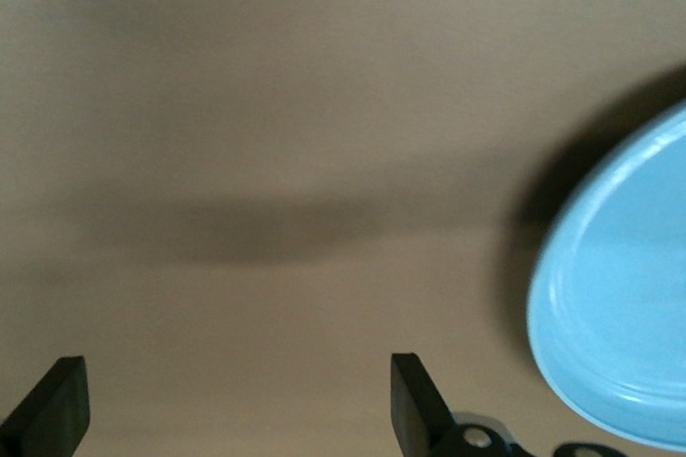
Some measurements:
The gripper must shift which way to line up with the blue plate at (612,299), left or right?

right

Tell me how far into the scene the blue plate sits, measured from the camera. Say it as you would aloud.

two hundred thirty-three millimetres

